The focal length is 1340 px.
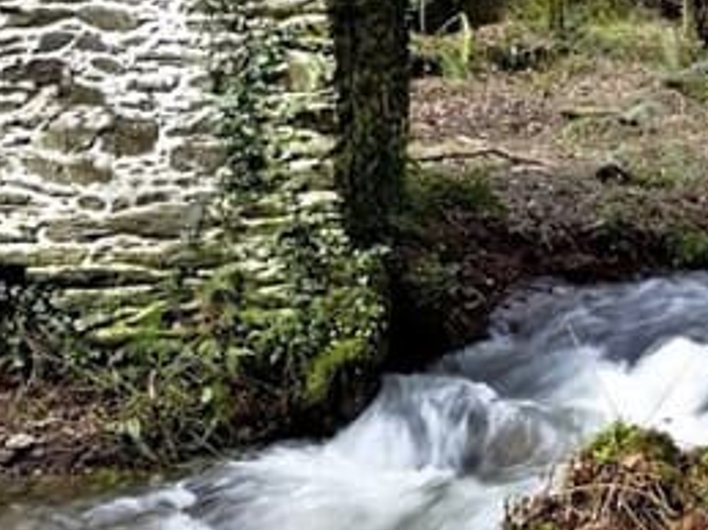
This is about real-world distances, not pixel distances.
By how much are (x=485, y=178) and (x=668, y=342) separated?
3120 millimetres

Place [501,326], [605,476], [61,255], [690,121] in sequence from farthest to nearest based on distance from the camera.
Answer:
[690,121] → [501,326] → [61,255] → [605,476]

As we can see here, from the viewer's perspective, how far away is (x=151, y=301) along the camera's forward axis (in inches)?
280

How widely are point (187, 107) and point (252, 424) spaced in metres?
1.67

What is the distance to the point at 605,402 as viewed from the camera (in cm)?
723

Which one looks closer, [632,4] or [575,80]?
[575,80]

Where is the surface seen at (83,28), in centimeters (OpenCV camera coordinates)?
(-143, -125, 692)

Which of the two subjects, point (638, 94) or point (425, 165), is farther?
point (638, 94)

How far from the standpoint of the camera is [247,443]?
268 inches

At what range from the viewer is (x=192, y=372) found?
6.91 meters

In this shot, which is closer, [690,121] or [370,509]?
[370,509]

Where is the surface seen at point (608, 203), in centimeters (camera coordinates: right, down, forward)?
(196, -49, 1061)

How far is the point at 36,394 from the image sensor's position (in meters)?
7.03

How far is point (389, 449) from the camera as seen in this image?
6.81 metres

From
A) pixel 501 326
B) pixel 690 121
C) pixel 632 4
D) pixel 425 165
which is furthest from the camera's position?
pixel 632 4

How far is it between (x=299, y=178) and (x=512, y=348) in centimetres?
199

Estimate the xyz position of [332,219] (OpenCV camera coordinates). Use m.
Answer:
(-0.12, -0.23, 6.93)

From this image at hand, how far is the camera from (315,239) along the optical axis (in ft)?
22.8

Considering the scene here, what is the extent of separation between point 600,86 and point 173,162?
901 cm

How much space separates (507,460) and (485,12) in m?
12.4

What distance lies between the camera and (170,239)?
23.1 ft

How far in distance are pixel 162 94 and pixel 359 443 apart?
2065mm

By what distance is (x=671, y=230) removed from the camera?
10045mm
